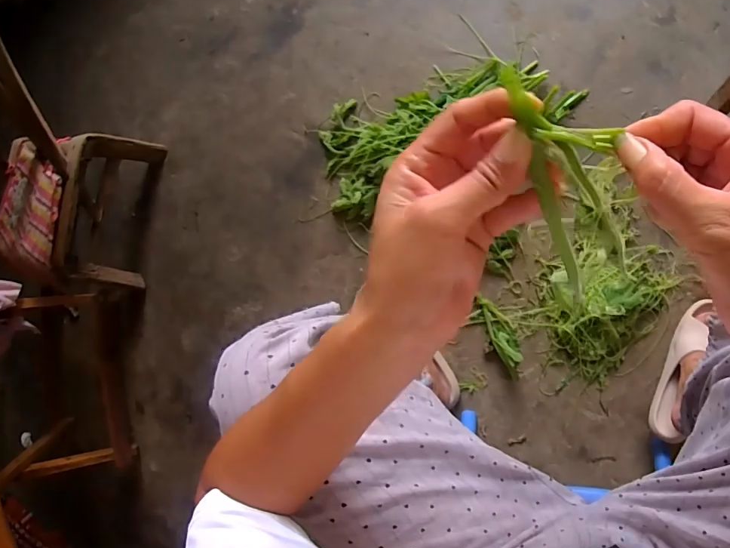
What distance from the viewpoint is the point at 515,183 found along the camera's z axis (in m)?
0.192

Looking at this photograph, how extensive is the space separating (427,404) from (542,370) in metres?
0.339

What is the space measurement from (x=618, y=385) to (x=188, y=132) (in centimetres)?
104.2

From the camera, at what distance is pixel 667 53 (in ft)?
2.151

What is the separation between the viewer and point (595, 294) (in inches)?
26.26

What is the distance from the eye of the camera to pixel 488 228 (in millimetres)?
243

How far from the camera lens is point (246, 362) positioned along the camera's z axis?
0.377 meters

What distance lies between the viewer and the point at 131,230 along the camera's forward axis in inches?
40.51

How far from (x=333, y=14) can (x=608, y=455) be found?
1030mm

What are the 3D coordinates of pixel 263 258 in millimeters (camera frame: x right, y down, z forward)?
(-206, -32, 924)

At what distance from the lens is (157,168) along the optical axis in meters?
1.007

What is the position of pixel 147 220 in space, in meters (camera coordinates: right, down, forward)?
(-0.528, -0.130, 1.014)

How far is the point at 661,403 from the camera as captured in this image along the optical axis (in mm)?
609

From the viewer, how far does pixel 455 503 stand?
0.402 meters

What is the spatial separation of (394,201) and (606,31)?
750 mm

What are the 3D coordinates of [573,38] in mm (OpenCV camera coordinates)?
(346, -441, 707)

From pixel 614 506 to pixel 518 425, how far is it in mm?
388
